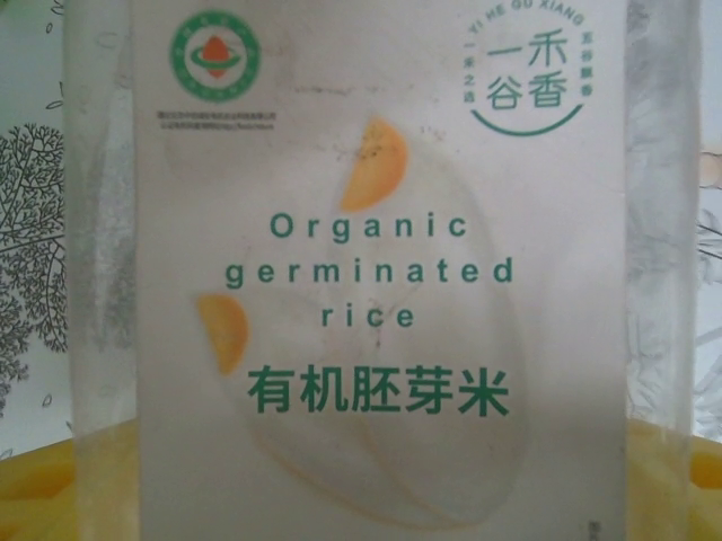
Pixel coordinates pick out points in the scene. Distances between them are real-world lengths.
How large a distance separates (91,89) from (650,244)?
0.514ft

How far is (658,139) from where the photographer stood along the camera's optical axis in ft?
0.364

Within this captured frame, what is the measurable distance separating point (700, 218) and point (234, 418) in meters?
0.119

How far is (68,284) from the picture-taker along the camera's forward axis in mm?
126

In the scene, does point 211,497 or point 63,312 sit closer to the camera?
point 211,497

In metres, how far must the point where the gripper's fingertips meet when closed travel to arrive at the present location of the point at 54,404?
0.099

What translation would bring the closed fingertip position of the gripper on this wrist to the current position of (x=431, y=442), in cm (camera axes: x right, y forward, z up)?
(0.8, -3.2, 1.0)

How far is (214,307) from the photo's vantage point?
6.4 centimetres

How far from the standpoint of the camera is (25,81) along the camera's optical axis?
4.97 inches

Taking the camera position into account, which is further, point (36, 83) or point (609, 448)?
point (36, 83)

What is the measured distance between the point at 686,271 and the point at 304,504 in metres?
0.109

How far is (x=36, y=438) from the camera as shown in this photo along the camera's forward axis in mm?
128

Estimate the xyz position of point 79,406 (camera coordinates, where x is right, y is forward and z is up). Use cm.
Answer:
(-8.1, 12.3, -3.8)

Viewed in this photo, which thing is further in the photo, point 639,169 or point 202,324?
point 639,169

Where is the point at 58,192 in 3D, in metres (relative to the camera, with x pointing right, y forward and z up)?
(-0.089, 0.126, 0.023)

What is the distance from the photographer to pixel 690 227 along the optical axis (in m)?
0.111

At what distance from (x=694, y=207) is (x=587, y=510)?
0.286 feet

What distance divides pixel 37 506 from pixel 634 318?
128mm

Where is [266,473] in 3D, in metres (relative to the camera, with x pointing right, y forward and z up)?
(-0.014, 0.061, -0.028)

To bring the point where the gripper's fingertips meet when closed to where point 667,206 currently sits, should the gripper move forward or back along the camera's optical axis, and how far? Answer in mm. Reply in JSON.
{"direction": "forward", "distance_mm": 17}

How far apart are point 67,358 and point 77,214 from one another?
0.138ft

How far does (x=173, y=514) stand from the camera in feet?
0.197

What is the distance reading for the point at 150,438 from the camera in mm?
62

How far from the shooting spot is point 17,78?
127 millimetres

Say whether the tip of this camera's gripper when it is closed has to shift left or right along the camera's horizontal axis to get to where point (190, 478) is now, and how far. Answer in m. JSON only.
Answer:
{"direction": "left", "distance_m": 0.026}
